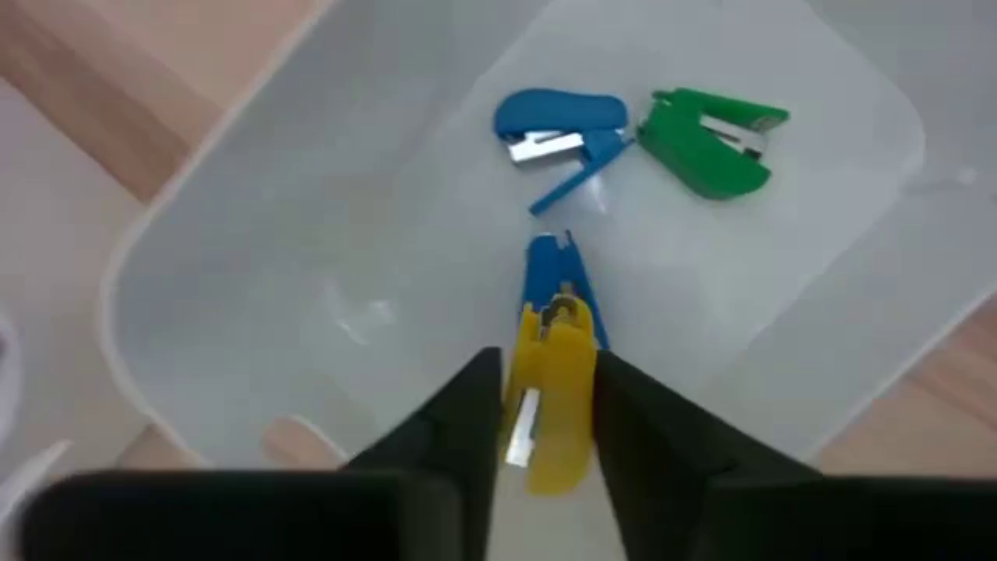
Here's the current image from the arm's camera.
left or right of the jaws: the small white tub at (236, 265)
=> left
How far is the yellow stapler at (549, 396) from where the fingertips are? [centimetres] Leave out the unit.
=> 1
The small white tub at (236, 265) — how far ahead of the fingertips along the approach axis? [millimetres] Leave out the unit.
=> 25
